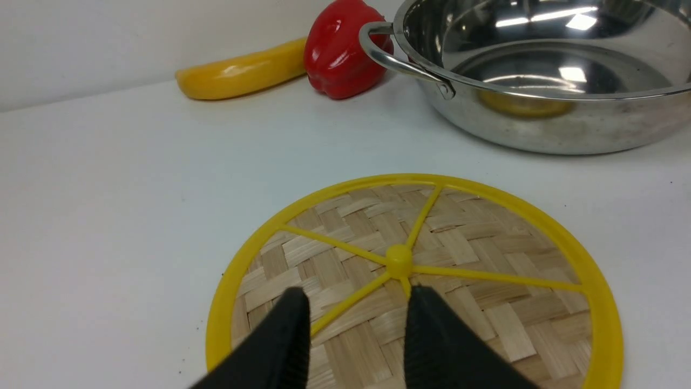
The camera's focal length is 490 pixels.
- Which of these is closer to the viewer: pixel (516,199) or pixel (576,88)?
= pixel (516,199)
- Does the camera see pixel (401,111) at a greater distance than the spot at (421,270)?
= yes
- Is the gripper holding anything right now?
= No, the gripper does not appear to be holding anything.
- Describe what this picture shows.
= Two dark gripper fingers reach over a round woven mat with a yellow rim and spokes on a white table, with a shiny metal pan, a red pepper and a long yellow item behind it.
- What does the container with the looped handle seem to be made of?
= Shiny metal
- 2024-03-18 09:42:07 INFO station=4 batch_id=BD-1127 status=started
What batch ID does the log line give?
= BD-1127
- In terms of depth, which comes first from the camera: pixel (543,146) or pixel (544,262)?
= pixel (544,262)
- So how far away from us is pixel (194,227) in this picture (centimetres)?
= 35.2
